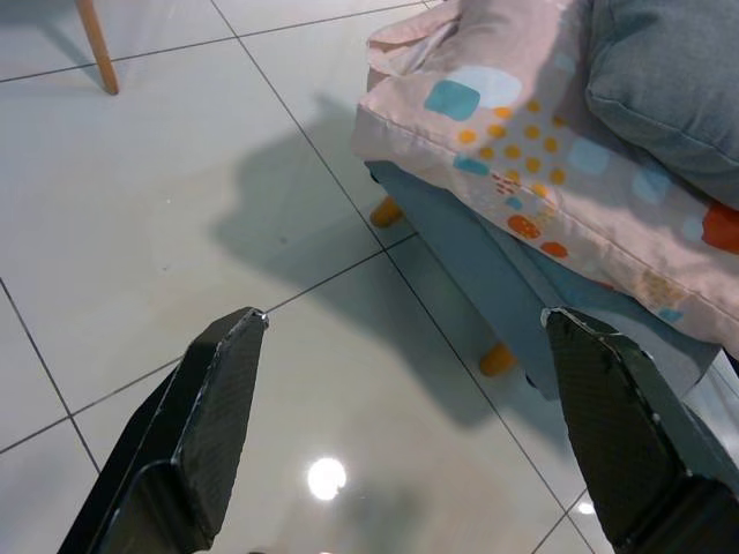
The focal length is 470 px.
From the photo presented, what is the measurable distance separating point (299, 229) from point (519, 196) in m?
0.512

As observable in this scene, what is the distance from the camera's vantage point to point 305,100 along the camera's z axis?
1.036 m

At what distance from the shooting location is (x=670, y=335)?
1.805ft

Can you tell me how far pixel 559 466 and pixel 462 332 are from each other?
1.003 ft

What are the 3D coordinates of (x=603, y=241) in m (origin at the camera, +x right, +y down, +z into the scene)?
(0.239, -0.036, 0.487)

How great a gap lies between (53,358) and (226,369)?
76.1 centimetres

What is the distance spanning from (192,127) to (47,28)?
323 mm

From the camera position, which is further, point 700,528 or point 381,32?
point 381,32

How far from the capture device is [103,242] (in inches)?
31.31

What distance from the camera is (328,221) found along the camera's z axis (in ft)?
3.087

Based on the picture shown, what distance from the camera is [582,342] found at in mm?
94

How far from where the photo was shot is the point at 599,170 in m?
0.479

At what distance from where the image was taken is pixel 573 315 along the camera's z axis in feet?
0.331

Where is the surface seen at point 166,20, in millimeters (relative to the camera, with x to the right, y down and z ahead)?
(-429, -542, 1004)

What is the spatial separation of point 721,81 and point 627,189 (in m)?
0.132

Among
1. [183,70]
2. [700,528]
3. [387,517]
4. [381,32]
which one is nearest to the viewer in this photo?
[700,528]

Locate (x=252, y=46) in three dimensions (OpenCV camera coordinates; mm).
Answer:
(-261, -509, 1052)

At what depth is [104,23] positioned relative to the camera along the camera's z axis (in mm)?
950

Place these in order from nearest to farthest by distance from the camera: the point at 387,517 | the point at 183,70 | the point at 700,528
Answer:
the point at 700,528 < the point at 387,517 < the point at 183,70

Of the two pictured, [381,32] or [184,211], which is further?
[184,211]

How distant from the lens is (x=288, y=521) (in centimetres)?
73.6

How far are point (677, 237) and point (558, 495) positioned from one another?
593 millimetres

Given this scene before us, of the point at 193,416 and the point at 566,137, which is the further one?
the point at 566,137
